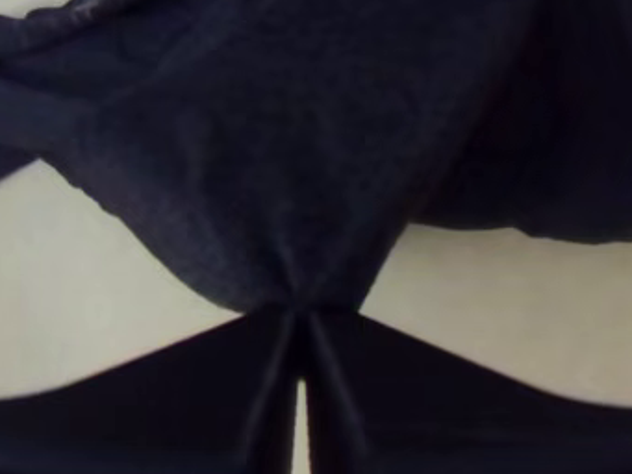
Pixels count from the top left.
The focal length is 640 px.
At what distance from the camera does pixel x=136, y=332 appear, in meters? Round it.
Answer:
0.33 m.
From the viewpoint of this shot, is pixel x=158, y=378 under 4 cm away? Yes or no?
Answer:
No.
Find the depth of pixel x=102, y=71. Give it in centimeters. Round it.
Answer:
33 cm.
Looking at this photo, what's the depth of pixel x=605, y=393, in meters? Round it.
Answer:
0.22 m.
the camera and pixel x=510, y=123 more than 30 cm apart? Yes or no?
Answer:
No.
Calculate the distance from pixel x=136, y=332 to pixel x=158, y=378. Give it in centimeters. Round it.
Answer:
28 cm.
